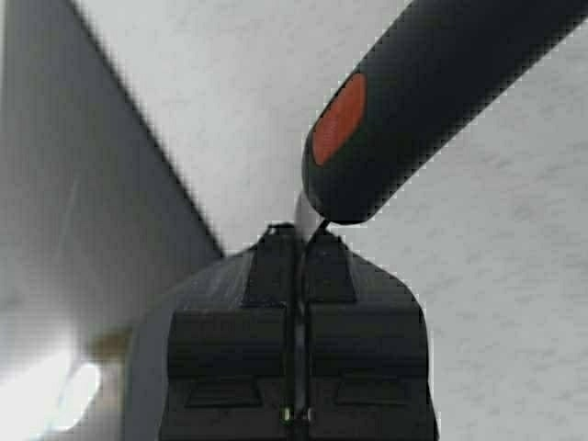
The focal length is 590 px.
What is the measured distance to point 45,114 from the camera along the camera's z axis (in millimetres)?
345

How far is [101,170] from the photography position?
1.006 feet

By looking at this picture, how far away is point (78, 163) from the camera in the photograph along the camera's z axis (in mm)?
330
